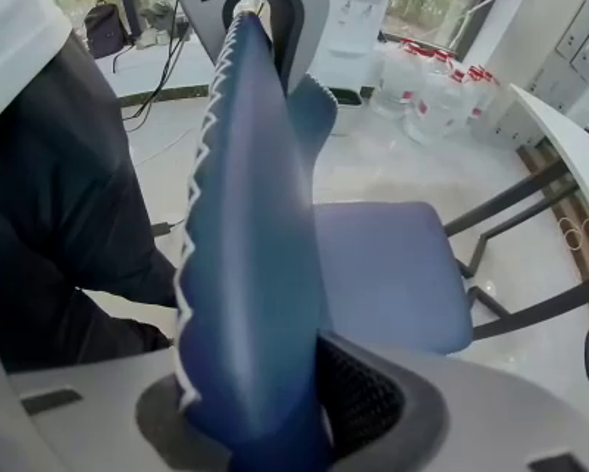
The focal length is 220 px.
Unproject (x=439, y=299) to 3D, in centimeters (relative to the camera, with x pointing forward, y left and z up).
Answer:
(45.3, -33.5, -15.0)

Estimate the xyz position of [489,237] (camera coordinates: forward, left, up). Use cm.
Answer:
(94.5, -102.7, -2.5)

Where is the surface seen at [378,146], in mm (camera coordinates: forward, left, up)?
(1243, -516, 545)

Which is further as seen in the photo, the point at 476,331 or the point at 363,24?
the point at 363,24

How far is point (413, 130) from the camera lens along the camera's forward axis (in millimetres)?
1265

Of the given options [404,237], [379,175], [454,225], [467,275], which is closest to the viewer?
[404,237]

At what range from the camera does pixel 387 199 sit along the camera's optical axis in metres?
1.08

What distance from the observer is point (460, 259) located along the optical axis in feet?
3.18

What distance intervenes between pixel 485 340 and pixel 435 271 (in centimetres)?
77.3

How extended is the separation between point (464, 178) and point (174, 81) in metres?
2.01

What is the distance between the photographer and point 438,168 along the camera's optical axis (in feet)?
4.02

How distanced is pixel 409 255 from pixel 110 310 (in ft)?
3.73

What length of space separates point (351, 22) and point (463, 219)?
1.04 metres

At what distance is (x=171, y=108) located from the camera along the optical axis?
121.5 centimetres

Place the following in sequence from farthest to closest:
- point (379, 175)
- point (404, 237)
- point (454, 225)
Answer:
point (379, 175), point (454, 225), point (404, 237)

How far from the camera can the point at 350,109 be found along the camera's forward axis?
3.619ft

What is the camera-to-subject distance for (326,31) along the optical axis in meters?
0.83

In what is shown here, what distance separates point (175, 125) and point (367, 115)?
1.27m

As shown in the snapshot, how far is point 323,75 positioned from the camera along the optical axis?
3.379ft

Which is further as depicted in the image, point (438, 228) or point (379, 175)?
point (379, 175)

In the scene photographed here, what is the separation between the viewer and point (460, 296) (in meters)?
0.46

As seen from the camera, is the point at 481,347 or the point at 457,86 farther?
the point at 457,86

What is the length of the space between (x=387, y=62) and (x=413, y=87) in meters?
0.23
